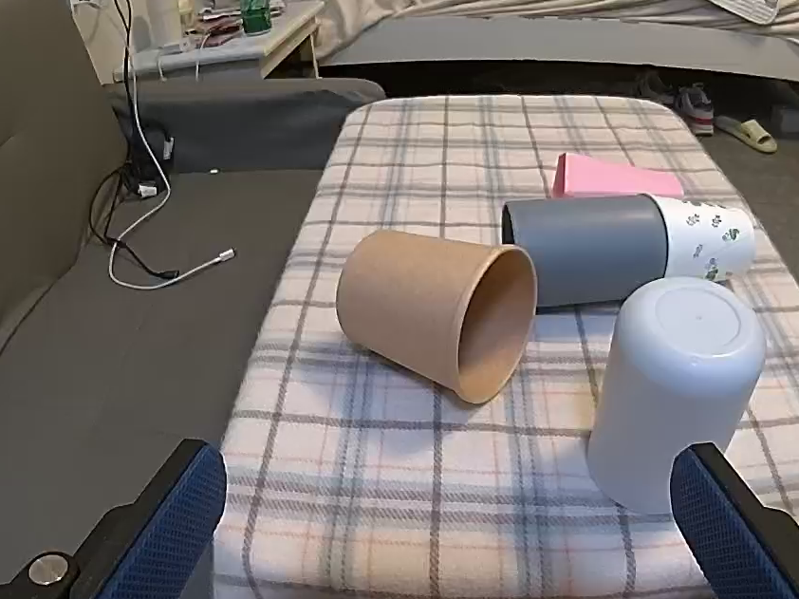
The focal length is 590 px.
The object referred to as the brown paper cup at [436, 310] is roughly 119 mm long.
The width across the brown paper cup at [436, 310] works out to 76 mm.
Looking at the white leaf-print cup at [710, 238] and the plaid-clothed table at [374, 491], the camera sits closer to the plaid-clothed table.
Checking the brown paper cup at [436, 310] against the pale grey-blue cup at [673, 391], the farther from the camera turns out to be the brown paper cup.
